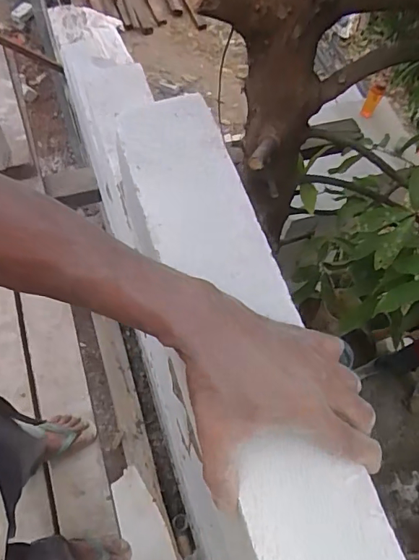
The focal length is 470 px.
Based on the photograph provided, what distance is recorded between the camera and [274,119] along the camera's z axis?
1214 millimetres

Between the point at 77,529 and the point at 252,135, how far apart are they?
118.7 centimetres

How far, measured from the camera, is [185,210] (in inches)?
17.05

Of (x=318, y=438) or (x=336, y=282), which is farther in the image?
(x=336, y=282)

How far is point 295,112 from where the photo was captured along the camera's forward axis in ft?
3.844

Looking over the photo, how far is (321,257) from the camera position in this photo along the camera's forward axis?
1.918m

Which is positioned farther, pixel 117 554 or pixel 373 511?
pixel 117 554

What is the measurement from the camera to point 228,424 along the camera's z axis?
309 mm

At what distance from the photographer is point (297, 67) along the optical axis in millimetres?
1093

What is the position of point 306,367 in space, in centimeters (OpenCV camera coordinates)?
(6.7, 6.1, 32.1)

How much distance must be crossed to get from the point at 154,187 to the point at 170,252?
77mm

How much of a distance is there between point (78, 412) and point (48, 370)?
0.543 ft

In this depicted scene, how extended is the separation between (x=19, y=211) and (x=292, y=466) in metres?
0.271

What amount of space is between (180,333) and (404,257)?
1.204 m

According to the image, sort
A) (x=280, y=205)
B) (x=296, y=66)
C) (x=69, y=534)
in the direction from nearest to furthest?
(x=296, y=66)
(x=69, y=534)
(x=280, y=205)

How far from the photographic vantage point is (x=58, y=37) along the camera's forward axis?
1.932m

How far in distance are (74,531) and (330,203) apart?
1342 mm

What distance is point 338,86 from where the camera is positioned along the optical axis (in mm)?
1143

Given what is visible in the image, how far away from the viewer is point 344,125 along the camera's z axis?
2.141 m

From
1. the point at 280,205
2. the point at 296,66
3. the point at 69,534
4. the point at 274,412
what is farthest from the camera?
the point at 280,205

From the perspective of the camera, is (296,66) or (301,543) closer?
(301,543)

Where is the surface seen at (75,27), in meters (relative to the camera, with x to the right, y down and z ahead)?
(-0.523, -0.977, 1.878)

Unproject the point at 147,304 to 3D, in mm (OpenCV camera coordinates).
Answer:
(-42, 17, 312)
